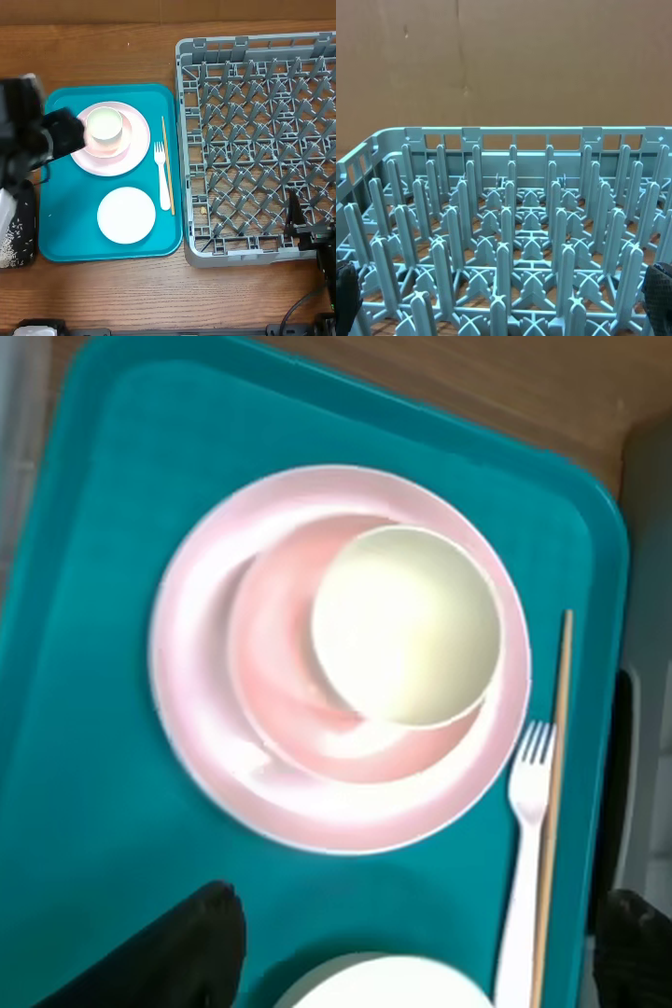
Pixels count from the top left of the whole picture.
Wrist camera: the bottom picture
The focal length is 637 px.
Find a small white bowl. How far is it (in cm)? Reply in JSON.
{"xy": [405, 622], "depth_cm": 25.9}
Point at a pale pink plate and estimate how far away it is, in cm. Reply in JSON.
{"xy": [217, 707], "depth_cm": 29.1}
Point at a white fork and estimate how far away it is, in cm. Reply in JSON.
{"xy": [520, 883], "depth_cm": 34.2}
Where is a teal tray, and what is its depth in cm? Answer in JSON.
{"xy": [51, 729], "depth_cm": 27.4}
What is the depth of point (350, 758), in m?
0.31
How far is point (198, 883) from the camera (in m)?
0.29
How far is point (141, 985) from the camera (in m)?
0.06
